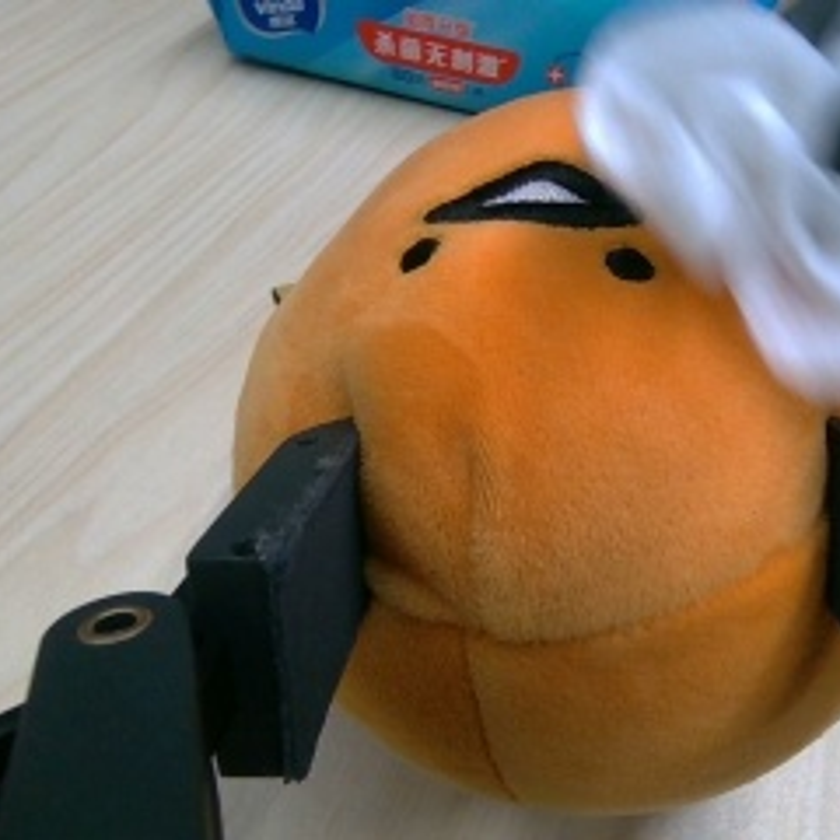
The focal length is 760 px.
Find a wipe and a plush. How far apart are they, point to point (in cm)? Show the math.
Wipe: at (715, 99), depth: about 8.3 cm
Plush: at (603, 663), depth: about 7.9 cm
Gap across the image: about 6.2 cm
Depth gap = 8.3 - 7.9 = 0.4 cm
Distance = sqrt(gap across the image^2 + depth gap^2) = sqrt(6.2^2 + 0.4^2) = 6.2 cm
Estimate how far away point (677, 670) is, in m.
0.080
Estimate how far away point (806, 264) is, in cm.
9.0
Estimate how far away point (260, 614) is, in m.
0.065
